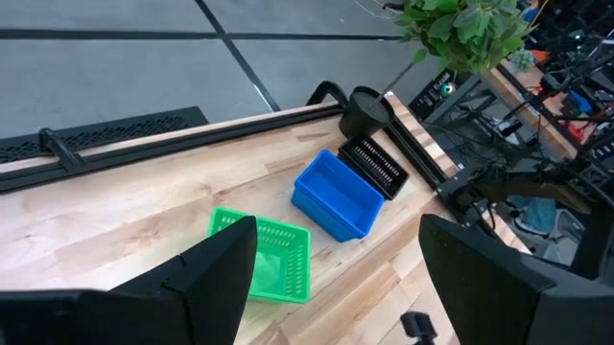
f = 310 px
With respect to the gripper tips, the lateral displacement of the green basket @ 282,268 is 0.055 m left.
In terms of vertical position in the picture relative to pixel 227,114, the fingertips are further down.
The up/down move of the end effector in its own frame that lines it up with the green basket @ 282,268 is 0.254 m down.
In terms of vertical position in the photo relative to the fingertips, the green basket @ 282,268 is further down.
